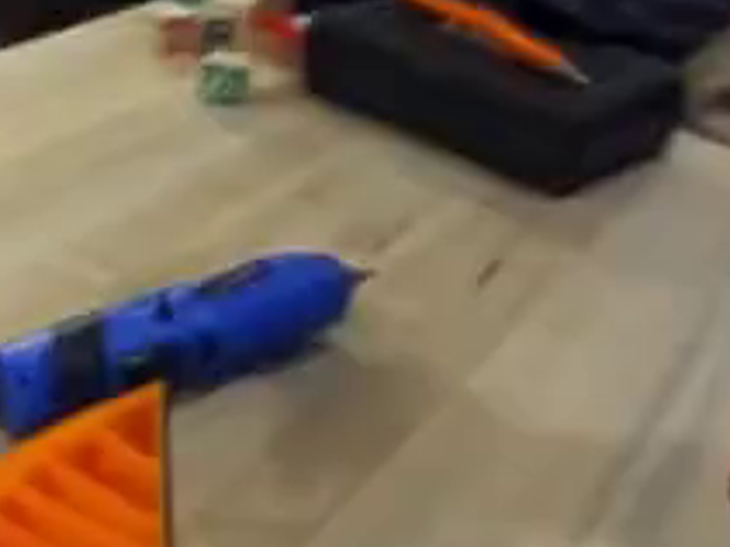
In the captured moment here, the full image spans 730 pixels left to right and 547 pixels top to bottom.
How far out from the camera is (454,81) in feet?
2.914

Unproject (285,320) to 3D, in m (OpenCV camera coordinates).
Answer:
(-0.038, 0.022, 0.599)

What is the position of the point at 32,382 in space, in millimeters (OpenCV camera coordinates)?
(-138, 45, 509)

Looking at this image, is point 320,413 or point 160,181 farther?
point 160,181

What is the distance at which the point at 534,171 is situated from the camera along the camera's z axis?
34.13 inches

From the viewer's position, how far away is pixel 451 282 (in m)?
0.730

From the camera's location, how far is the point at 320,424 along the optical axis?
1.901ft

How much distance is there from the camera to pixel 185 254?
70.2 centimetres

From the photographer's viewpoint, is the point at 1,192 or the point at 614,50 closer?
the point at 1,192

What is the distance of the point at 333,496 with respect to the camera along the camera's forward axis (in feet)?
1.751

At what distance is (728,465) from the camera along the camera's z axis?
0.615m

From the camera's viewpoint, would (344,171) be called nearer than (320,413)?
No

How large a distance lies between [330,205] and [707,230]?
0.250 meters

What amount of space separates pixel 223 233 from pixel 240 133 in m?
0.167

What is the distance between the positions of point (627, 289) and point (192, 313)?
0.303 metres

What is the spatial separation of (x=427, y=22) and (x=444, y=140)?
10.6 cm

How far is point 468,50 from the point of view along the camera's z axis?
919 mm

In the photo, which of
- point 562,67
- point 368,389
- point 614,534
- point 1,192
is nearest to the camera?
point 614,534

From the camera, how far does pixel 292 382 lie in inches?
23.82

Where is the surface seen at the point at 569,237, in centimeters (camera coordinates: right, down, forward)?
(12.4, -2.1, 81.9)

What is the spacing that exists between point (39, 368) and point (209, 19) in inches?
21.91

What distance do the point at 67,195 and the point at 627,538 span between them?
0.381 metres

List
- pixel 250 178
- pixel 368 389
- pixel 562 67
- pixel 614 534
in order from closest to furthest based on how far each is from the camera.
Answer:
pixel 614 534 → pixel 368 389 → pixel 250 178 → pixel 562 67
